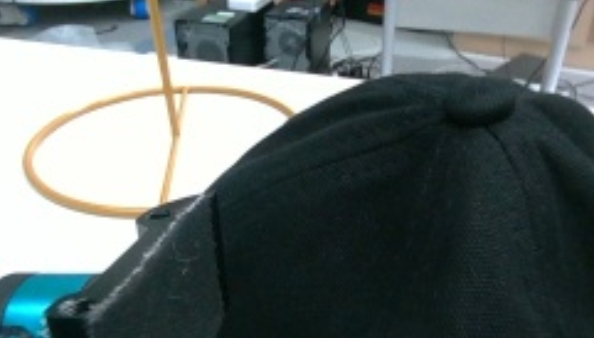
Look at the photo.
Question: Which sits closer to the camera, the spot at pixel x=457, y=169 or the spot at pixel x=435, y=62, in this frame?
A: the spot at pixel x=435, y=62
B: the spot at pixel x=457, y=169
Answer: B: the spot at pixel x=457, y=169

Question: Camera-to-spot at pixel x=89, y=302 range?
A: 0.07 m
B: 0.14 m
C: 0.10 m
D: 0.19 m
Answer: A: 0.07 m

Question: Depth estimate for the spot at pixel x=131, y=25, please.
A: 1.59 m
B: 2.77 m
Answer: B: 2.77 m

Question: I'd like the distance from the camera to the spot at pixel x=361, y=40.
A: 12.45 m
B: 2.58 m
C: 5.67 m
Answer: B: 2.58 m

